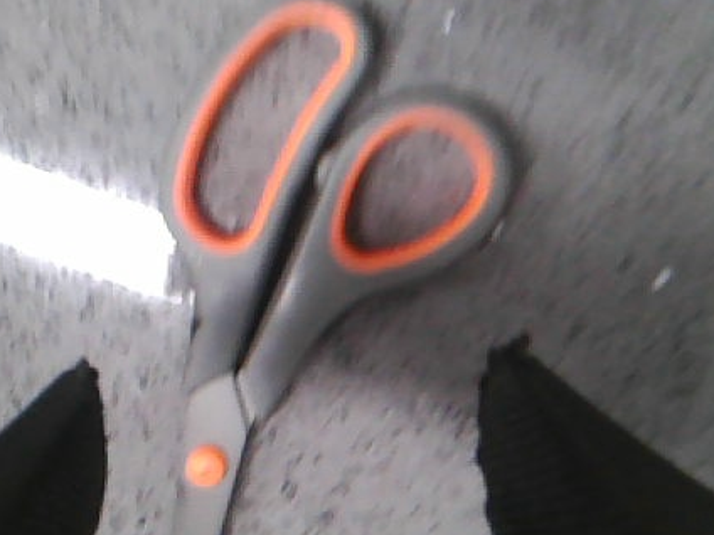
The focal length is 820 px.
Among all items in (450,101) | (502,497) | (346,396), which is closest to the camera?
(502,497)

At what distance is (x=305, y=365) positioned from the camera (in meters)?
0.211

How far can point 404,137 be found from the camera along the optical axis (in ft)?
0.660

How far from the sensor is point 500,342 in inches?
8.30

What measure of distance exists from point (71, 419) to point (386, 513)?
13.6 cm

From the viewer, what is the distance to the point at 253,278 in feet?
0.646

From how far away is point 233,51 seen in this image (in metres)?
0.195

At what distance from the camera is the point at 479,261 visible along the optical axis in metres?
0.207

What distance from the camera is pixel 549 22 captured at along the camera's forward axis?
0.198m

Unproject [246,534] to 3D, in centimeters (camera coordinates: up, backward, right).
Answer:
(-6.8, -21.8, -2.9)

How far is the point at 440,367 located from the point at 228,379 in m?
0.053

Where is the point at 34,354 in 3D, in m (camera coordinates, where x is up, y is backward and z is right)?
(-0.022, -0.209, -0.082)

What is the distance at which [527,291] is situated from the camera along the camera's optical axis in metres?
0.209

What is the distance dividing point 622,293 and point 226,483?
10.9 centimetres

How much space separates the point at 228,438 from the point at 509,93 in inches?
4.30

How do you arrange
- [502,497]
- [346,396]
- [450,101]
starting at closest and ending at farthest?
[502,497], [450,101], [346,396]

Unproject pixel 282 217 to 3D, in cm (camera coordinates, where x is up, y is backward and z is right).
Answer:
(1.2, -19.4, -1.8)

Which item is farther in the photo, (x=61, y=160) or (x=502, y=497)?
(x=61, y=160)

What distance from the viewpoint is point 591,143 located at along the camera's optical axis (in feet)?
0.666

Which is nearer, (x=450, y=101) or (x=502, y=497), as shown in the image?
(x=502, y=497)

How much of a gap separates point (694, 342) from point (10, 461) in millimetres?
172

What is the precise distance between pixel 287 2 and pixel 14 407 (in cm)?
12.4
